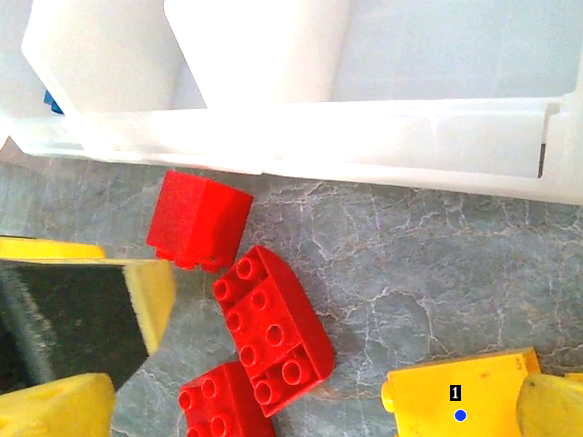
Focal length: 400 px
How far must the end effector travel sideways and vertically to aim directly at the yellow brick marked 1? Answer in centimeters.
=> 3.9 centimetres right; 1.7 centimetres down
